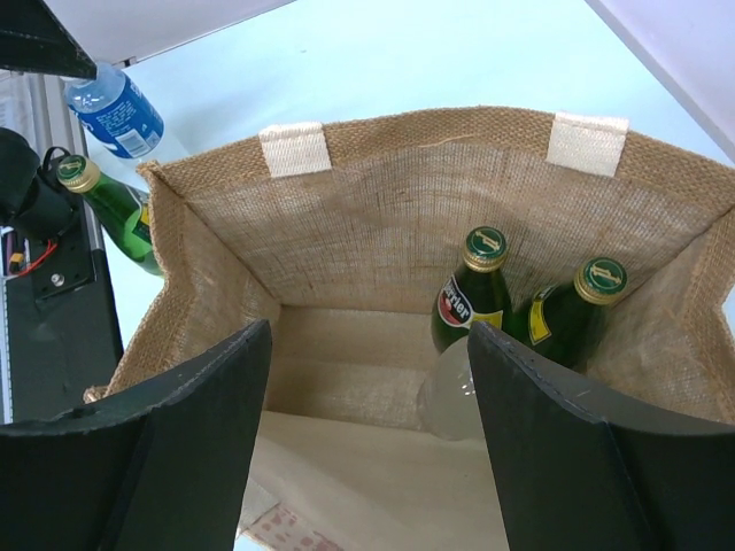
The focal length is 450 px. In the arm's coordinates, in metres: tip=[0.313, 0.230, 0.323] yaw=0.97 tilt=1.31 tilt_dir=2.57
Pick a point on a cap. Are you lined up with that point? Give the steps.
Cap: at (486, 246)
Where the gripper would land, going straight down: (398, 425)
Offset right in the picture ≈ 0.064 m
Offset up in the picture ≈ 0.089 m
Picture right, in the arm's axes = (cos(yaw), sin(yaw)) = (cos(0.97), sin(0.97)) = (0.565, 0.825)
Picture up, in the arm's axes = (-sin(yaw), cos(yaw)) = (-0.825, 0.565)
Move = offset right * picture right + offset up * picture up = 0.064 * (0.565, 0.825) + 0.089 * (-0.825, 0.565) = (-0.037, 0.103) m
Goal = tip + move = (0.313, 0.230) + (-0.037, 0.103) = (0.276, 0.333) m
Length of the move = sqrt((-0.037)^2 + 0.103^2) = 0.109 m
Lined up (within 0.02 m)? 0.109 >= 0.02, so no
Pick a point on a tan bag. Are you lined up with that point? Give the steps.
Tan bag: at (325, 232)
Where the gripper would land, going straight down: (398, 425)
Offset right in the picture ≈ -0.049 m
Offset up in the picture ≈ 0.130 m
Picture right, in the arm's axes = (cos(yaw), sin(yaw)) = (cos(0.97), sin(0.97)) = (0.565, 0.825)
Picture up, in the arm's axes = (-sin(yaw), cos(yaw)) = (-0.825, 0.565)
Move = offset right * picture right + offset up * picture up = -0.049 * (0.565, 0.825) + 0.130 * (-0.825, 0.565) = (-0.135, 0.033) m
Goal = tip + move = (0.313, 0.230) + (-0.135, 0.033) = (0.178, 0.263) m
Length of the move = sqrt((-0.135)^2 + 0.033^2) = 0.139 m
Lined up (within 0.02 m)? 0.139 >= 0.02, so no
